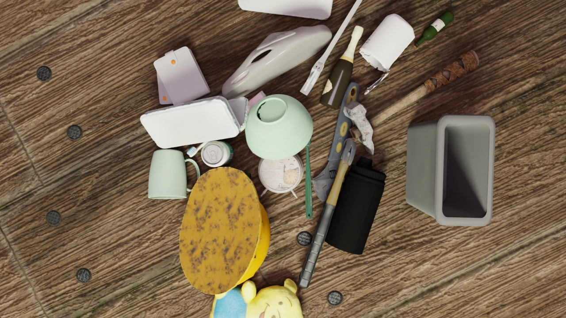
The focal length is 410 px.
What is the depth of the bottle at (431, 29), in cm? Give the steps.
Edge pixels: (413, 46), (452, 12)
Physical size parallel to the image plane ~ 11.2 cm
Apparent size = sqrt((452 - 413)**2 + (46 - 12)**2) = 52 px
Distance = focal length * physical size / apparent size = 410 * 11.2 / 52 = 88.3 cm
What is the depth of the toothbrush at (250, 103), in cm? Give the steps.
Edge pixels: (188, 155), (263, 92)
Physical size parallel to the image plane ~ 22.1 cm
Apparent size = sqrt((263 - 188)**2 + (155 - 92)**2) = 98 px
Distance = focal length * physical size / apparent size = 410 * 22.1 / 98 = 92.5 cm
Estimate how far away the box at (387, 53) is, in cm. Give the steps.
Edge pixels: (413, 31), (364, 93)
Physical size parallel to the image plane ~ 17.0 cm
Apparent size = sqrt((413 - 364)**2 + (93 - 31)**2) = 79 px
Distance = focal length * physical size / apparent size = 410 * 17.0 / 79 = 88.2 cm
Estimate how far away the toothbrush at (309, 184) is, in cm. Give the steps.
Edge pixels: (308, 142), (308, 218)
Physical size parallel to the image plane ~ 17.3 cm
Apparent size = 218 - 142 = 76 px
Distance = focal length * physical size / apparent size = 410 * 17.3 / 76 = 93.3 cm
